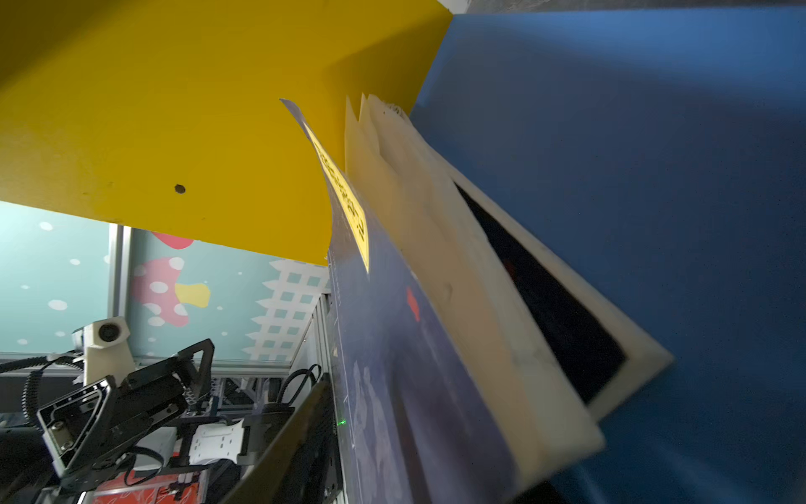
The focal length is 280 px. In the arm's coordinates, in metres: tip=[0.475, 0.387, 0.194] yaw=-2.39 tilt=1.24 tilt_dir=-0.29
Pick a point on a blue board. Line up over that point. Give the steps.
Blue board: pixel (625, 124)
Going straight down, the gripper lands at: (465, 401)
Error right in the picture ≈ 0.080 m
Error up in the picture ≈ 0.066 m
Picture right, in the arm's axes = (cos(yaw), sin(yaw)) = (cos(-2.39), sin(-2.39)) = (-0.731, -0.683)
Picture up, in the arm's axes = (-sin(yaw), cos(yaw)) = (0.683, -0.731)
Move = error right × picture right + error up × picture up = 0.080 × (-0.731, -0.683) + 0.066 × (0.683, -0.731) = (-0.013, -0.103) m
New position = tip + move = (0.475, 0.387) + (-0.013, -0.103) = (0.462, 0.284) m
Distance to move = √((-0.013)² + (-0.103)²) = 0.104 m
Lined up before the move (within 0.02 m)? 0.104 ≥ 0.02, so no
